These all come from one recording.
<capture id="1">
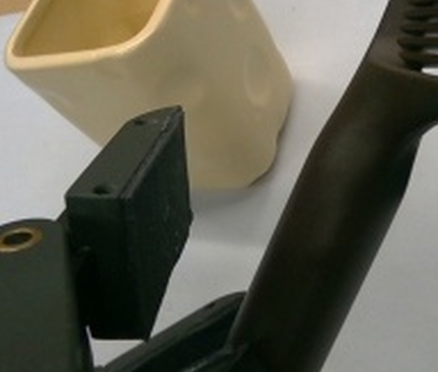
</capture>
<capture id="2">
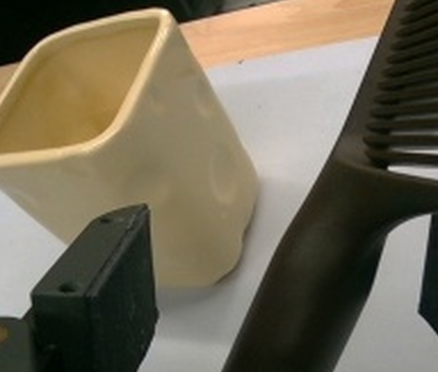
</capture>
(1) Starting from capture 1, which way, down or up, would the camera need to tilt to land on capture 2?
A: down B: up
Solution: B
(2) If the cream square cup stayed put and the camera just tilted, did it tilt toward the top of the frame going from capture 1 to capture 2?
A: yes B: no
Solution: A
